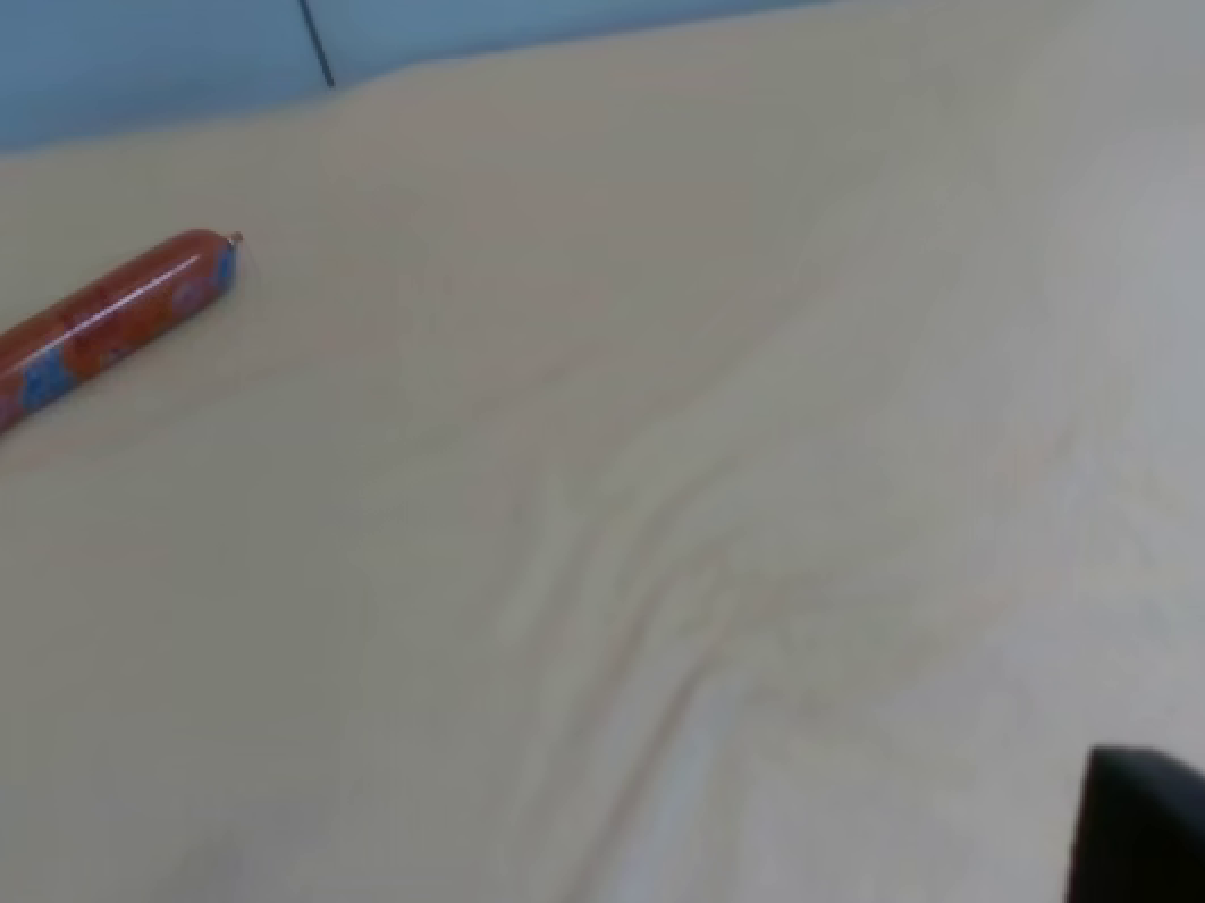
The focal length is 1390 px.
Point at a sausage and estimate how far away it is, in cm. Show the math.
Location: (35, 361)
Edges: (35, 319), (74, 385)
Size in the image = √((74 - 35)² + (385 - 319)²) = 77 px
True size ≈ 2.8 cm
Depth = focal length · true size / size in the image = 1390 · 2.8 / 77 = 50.5 cm
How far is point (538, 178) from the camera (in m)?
0.591
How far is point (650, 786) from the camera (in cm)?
41.4
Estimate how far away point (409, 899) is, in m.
0.402
